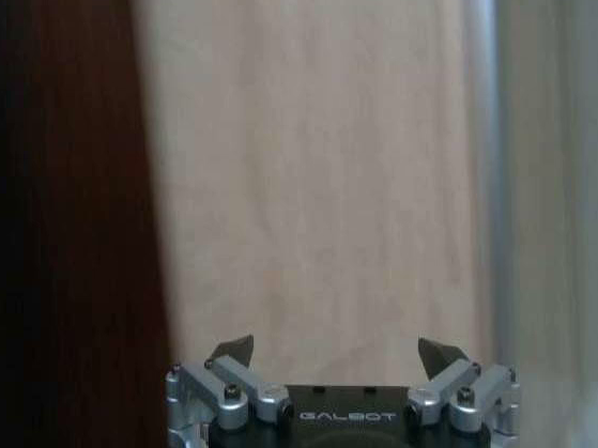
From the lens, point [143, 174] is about 22.0 centimeters away.
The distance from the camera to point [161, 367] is 22.3 centimeters.
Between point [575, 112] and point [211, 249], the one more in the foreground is point [211, 249].
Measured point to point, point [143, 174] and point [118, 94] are 3.7 centimeters apart.
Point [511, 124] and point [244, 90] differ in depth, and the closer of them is point [244, 90].
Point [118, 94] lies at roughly 20.9 centimeters from the camera.
